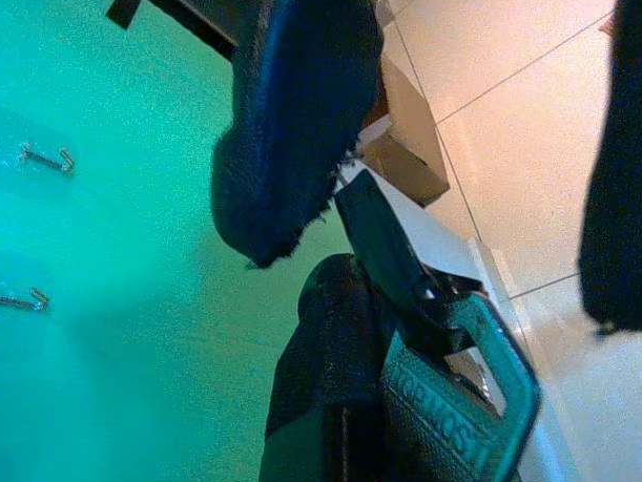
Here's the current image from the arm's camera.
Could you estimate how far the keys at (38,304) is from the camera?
Roughly 20.8 cm.

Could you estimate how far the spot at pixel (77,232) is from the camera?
Roughly 24.3 cm.

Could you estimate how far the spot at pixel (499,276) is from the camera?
Roughly 99.2 cm.

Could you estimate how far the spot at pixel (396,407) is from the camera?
Roughly 6.0 cm.

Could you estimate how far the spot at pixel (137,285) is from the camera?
Roughly 25.6 cm.

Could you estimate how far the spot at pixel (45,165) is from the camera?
Roughly 24.7 cm.

